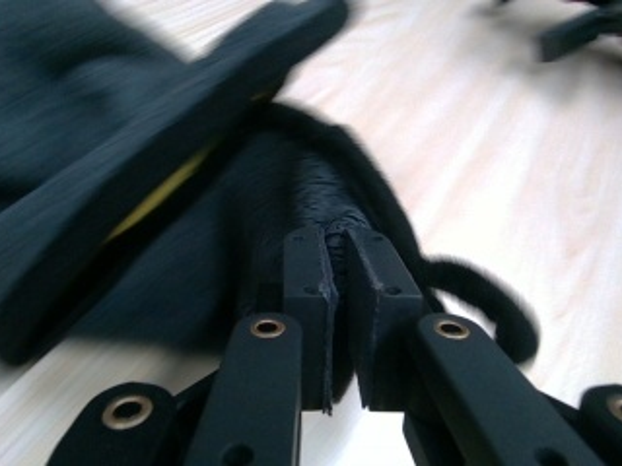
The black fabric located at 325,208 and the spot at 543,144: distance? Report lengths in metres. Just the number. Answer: 0.21
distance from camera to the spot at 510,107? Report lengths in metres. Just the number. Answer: 0.29
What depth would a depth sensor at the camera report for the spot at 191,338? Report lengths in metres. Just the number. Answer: 0.13
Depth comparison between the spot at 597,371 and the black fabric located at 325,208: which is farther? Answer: spot at 597,371
